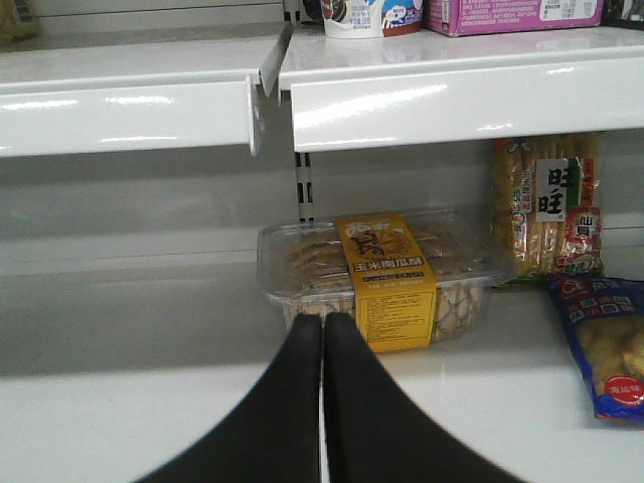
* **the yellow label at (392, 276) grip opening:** 7.2 centimeters
